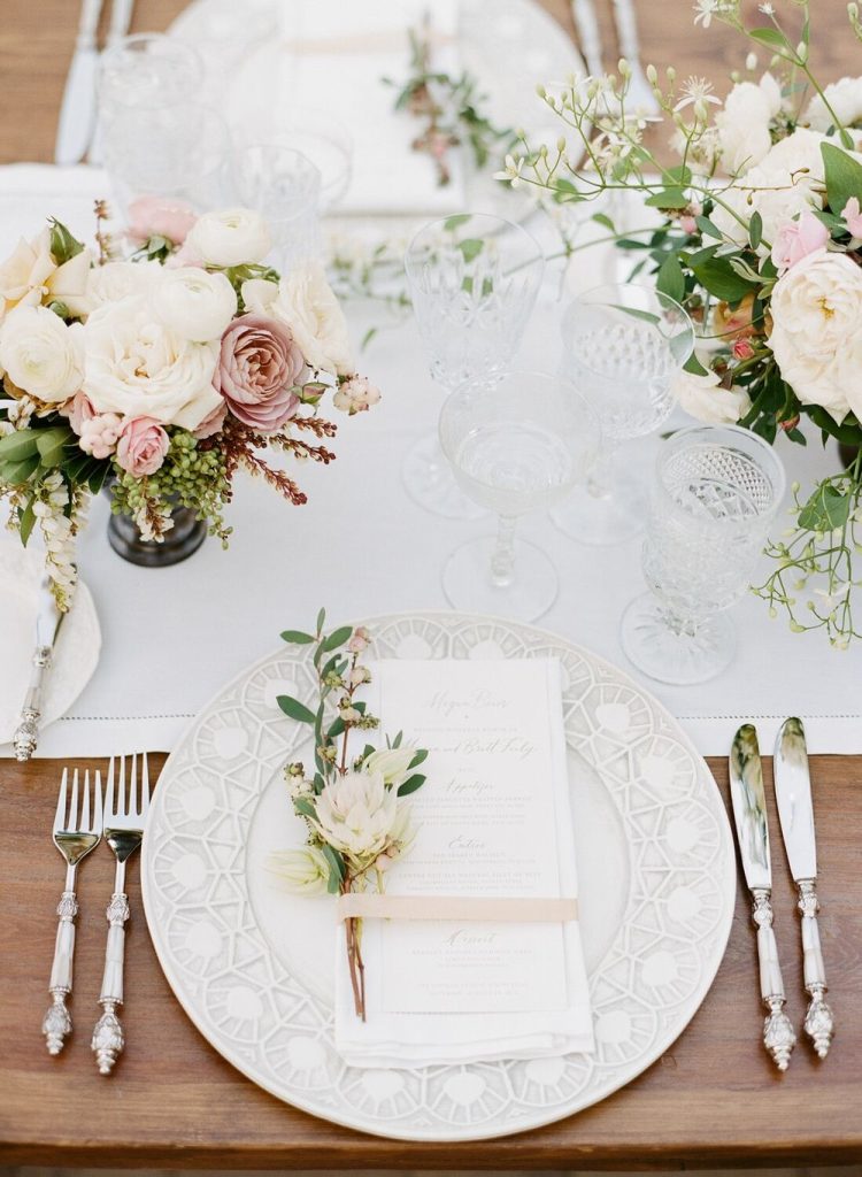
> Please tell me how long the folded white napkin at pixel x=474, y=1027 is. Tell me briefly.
I'd guess 220 millimeters.
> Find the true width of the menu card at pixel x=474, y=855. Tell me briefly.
101 millimeters
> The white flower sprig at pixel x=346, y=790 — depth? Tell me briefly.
About 891 millimeters from the camera.
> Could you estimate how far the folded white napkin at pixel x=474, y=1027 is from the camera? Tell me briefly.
Roughly 863 millimeters from the viewpoint.
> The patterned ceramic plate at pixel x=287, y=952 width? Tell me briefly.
317 millimeters
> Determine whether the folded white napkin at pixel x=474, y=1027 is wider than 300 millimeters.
no
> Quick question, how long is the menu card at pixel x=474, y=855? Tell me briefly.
close to 217 millimeters
